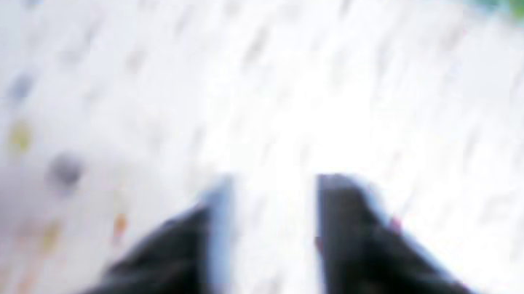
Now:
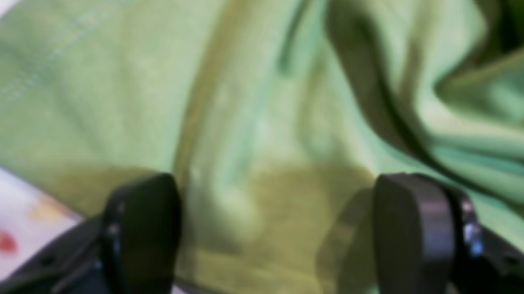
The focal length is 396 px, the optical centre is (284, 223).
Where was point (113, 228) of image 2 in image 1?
moved
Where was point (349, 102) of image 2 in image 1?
out of view
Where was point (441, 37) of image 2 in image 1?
out of view
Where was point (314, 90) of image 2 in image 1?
out of view
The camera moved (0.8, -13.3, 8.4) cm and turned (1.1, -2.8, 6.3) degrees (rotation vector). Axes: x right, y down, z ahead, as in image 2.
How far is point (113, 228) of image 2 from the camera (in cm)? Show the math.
Same point in image 1: it moved, so can't triangulate
Estimated depth ≈ 7.7 cm
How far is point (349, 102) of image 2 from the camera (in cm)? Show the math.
Same point in image 1: out of view, so can't triangulate
Estimated depth ≈ 11.0 cm
